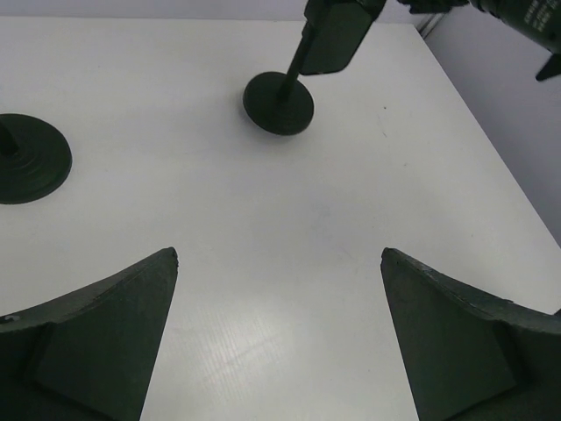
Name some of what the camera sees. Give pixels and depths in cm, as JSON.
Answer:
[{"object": "phone", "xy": [335, 36], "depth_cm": 35.1}]

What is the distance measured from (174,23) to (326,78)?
0.279 metres

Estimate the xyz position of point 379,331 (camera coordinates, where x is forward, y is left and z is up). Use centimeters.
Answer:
(47.4, -13.4, -16.0)

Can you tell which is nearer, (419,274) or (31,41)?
(419,274)

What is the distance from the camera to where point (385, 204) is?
0.570m

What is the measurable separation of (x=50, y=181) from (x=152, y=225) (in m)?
0.121

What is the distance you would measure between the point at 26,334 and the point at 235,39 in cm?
63.1

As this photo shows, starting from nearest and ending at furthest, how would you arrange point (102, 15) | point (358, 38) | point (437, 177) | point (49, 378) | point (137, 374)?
point (49, 378)
point (137, 374)
point (358, 38)
point (102, 15)
point (437, 177)

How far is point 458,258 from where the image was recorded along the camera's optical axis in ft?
1.903

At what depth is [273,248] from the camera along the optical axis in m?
0.467

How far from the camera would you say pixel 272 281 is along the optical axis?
0.447 meters

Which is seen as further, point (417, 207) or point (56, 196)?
point (417, 207)

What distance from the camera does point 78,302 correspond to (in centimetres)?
8.9

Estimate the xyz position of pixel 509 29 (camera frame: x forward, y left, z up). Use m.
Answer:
(0.723, -0.482, 0.396)

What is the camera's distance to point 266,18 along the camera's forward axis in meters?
0.647

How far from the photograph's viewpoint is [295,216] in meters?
0.499

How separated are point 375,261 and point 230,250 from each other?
22.0cm

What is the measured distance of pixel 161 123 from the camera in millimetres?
481
